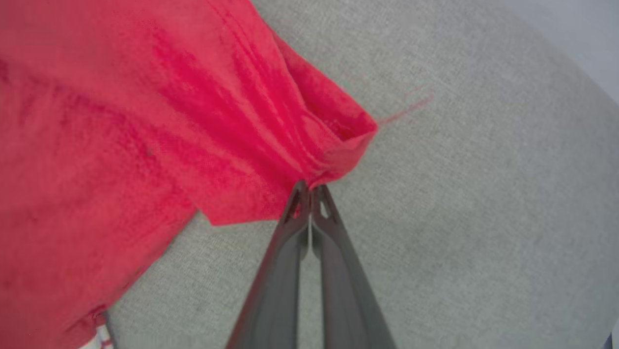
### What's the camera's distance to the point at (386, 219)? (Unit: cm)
16.1cm, roughly.

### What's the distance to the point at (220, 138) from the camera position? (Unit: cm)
13.8cm.

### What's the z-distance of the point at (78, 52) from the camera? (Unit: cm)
About 12.6cm.

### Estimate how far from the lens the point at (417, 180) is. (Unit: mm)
Roughly 163mm.

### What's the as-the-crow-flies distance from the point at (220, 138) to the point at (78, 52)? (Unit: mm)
Best guess: 93mm.

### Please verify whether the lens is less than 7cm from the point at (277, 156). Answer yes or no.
no

